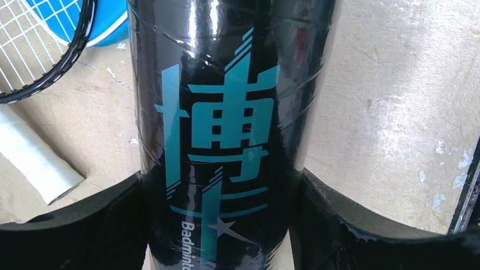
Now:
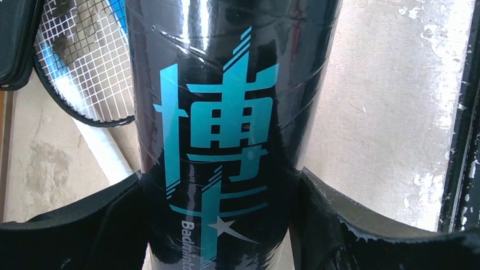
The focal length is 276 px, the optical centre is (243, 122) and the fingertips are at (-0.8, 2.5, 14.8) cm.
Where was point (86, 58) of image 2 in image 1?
out of view
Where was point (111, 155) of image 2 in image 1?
[18, 139]
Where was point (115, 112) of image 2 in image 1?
[14, 78]
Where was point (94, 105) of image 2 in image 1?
out of view
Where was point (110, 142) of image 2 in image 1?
[14, 122]
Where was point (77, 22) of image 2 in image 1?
out of view
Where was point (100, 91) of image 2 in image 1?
out of view
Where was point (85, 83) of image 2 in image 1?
out of view
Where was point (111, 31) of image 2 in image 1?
out of view
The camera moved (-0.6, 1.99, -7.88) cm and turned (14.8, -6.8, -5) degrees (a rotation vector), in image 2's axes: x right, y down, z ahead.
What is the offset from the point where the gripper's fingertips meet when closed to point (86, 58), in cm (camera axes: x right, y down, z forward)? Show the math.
Same point in image 1: out of view, so can't triangulate
Depth ≈ 29.6 cm
Right of the camera ≈ -17.0 cm
Down from the camera ≈ -7.0 cm
Offset = (right, down, depth) − fingertips = (-17.0, -7.0, 29.6) − (-0.8, 2.5, 14.8) = (-16.2, -9.5, 14.8) cm
Between the fingers? no
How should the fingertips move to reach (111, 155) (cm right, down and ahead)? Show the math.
Same point in image 1: (18, 139)
Lens distortion: small
Corrected for the turn = (18, 139) rotated by (-14.8, 6.8, 5) degrees = (57, 191)
Shift in x = 57 − 111 = -54 px
Pixels from centre = 57 − 243 = -186 px
Depth = (focal length × move right − pixels from centre × move ahead) ÷ shift = (276 × (-0.6) − (-186) × (-7.88)) ÷ (-54) = (-165.6 − 1465.68) ÷ (-54) = -1631.28 ÷ (-54) = 30.2 cm
Right of the camera = (x − centre x) × depth ÷ focal length = (111 − 243) × 30.2 ÷ 276 = -14.4 cm
Down from the camera = (y − centre y) × depth ÷ focal length = (155 − 122) × 30.2 ÷ 276 = 3.6 cm
Offset = (right, down, depth) − fingertips = (-14.4, 3.6, 30.2) − (-0.8, 2.5, 14.8) = (-13.6, 1.1, 15.4) cm
Between the fingers? no
